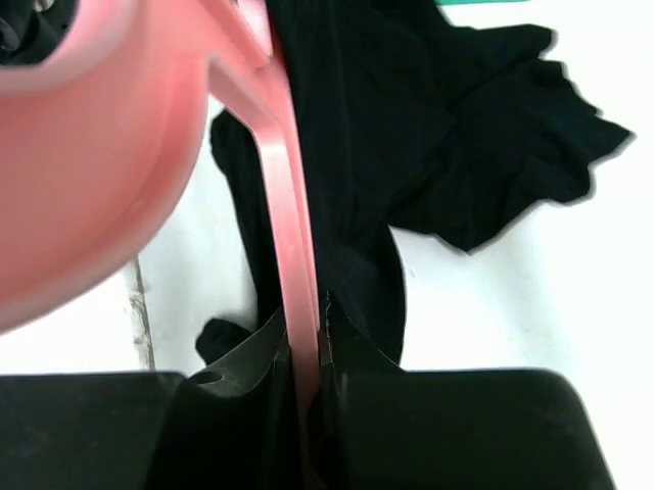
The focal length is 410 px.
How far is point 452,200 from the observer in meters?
0.340

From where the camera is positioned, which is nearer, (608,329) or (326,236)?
(326,236)

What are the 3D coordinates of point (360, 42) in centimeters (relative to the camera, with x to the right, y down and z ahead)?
(2.8, -18.5, 36.0)

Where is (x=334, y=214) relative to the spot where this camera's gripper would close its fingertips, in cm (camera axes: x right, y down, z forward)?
(0.9, -4.4, 15.3)

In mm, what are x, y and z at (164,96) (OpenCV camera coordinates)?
(-26, -24, 64)

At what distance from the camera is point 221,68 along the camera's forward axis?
0.237ft

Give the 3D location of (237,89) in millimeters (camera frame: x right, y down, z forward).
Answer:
(-18, -31, 78)

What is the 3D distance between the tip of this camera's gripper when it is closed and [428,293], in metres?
0.212

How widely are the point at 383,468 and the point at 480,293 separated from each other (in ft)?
1.102

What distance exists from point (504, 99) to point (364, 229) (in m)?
0.185

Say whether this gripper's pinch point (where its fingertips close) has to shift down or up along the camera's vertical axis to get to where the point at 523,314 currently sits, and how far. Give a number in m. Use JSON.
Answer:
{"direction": "down", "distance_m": 0.037}

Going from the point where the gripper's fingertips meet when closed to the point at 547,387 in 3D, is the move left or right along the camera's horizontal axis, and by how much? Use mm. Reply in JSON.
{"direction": "right", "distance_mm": 24}

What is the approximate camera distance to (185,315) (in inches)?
13.14

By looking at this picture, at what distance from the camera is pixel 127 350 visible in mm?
327

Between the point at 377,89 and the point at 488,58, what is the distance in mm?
110

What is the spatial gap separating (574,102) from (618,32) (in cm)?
10.2

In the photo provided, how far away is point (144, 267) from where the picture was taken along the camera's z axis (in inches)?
13.48

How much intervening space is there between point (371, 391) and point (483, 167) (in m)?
0.352

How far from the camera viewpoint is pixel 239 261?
0.345 meters

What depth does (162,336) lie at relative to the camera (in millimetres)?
330

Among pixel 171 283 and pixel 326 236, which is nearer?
pixel 326 236

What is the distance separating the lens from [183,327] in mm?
332

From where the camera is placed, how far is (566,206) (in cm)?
35.9

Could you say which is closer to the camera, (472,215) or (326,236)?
(326,236)

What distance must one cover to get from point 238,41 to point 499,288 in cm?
31.8
